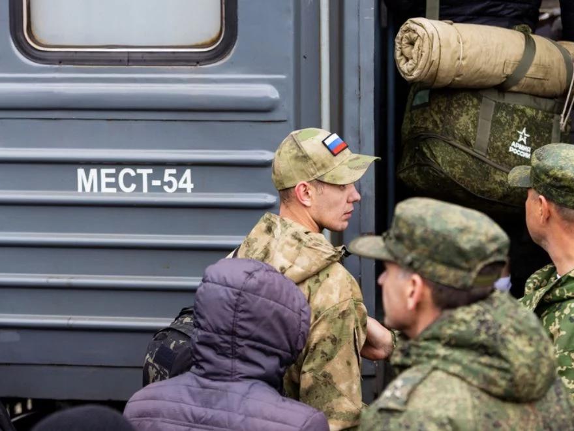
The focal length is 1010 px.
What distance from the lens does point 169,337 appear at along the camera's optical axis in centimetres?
258

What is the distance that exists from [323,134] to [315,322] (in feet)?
1.74

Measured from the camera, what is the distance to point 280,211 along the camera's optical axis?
2.64 m

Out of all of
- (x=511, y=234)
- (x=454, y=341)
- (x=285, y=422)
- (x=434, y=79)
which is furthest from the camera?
(x=511, y=234)

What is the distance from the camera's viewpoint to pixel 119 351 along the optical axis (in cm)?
314

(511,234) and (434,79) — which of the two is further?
(511,234)

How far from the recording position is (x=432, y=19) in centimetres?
303

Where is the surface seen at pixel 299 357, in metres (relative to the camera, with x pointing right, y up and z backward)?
(0.03, -0.34, -2.41)

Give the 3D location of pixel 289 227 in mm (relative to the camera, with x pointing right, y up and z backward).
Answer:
(6, -30, -2512)

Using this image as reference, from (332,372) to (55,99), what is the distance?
1.32 metres

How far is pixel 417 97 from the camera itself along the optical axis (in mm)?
3281

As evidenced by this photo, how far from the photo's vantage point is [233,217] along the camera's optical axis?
10.1ft

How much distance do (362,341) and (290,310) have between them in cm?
48

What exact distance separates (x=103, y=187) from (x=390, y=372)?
1076mm

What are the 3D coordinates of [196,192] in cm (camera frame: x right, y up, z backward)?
(-28, 7, -309)

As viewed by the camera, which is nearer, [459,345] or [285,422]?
[459,345]

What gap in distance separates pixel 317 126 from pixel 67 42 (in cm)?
82

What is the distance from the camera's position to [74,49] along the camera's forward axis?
315 cm

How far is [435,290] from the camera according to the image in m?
1.66

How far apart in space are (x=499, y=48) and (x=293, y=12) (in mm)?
627

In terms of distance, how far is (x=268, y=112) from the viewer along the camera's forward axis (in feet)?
10.00

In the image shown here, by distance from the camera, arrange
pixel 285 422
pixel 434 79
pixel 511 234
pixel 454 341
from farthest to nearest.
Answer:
pixel 511 234
pixel 434 79
pixel 285 422
pixel 454 341

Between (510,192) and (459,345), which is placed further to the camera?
(510,192)
